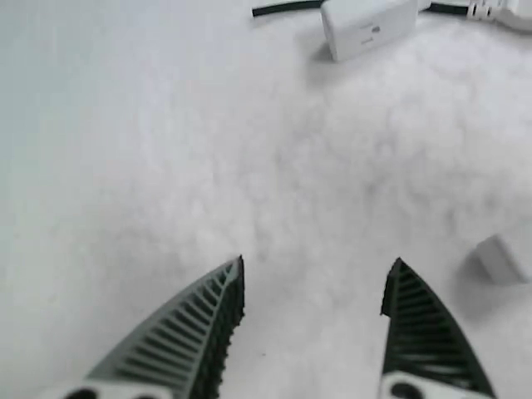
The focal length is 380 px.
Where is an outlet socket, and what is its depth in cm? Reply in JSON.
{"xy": [366, 24], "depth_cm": 18.1}
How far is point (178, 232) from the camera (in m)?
0.19
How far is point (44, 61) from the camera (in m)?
0.24
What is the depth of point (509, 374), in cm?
14.6
